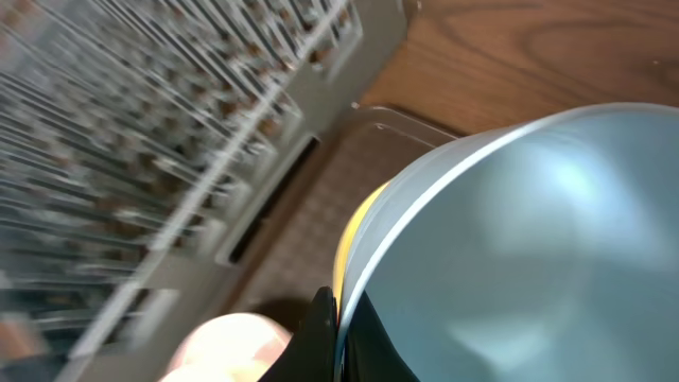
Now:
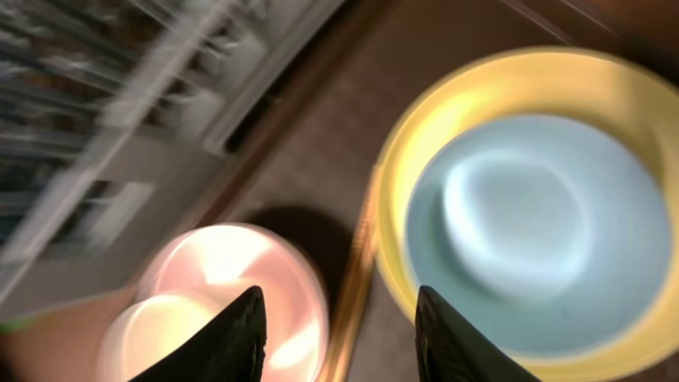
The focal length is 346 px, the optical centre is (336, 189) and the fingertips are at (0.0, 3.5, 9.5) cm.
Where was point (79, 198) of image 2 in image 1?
[127, 305]
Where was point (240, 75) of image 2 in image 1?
[238, 206]
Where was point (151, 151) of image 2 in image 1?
[179, 265]
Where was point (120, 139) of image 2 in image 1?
[159, 258]
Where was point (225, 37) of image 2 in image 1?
[228, 183]
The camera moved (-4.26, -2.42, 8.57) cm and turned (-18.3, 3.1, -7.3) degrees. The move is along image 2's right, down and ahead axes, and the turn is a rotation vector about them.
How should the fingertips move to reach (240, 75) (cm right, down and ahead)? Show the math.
Match in image 1: (238, 206)
Lens distortion: small, but the point shifts too little to triangulate reliably
Depth ≈ 19.9 cm
Right of the camera = (x - centre x) * depth / focal length = (240 - 336) * 19.9 / 346 = -5.5 cm
Down from the camera = (y - centre y) * depth / focal length = (75 - 189) * 19.9 / 346 = -6.6 cm
Offset = (right, down, depth) - fingertips = (-5.5, -6.6, 19.9) - (0.0, 3.5, 9.5) = (-5.5, -10.1, 10.4) cm
Between the fingers? no
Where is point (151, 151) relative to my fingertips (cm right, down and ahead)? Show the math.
Match in image 1: (179, 265)
Lens distortion: small
Corrected for the turn = (179, 265) rotated by (18.3, -3.1, 7.3) degrees = (156, 132)
Parallax in y = 132 - 151 = -19 px
Pixels from centre = 132 - 189 = -57 px
Depth = (focal length * move down - pixels from centre * move ahead) / parallax = (346 * (-2.42) - (-57) * 8.57) / (-19) = (-837.32 - (-488.49)) / (-19) = -348.83 / (-19) = 18.4 cm
Right of the camera ≈ -10.0 cm
Down from the camera ≈ -2.1 cm
Offset = (right, down, depth) - fingertips = (-10.0, -2.1, 18.4) - (0.0, 3.5, 9.5) = (-10.0, -5.6, 8.9) cm
Between the fingers? no
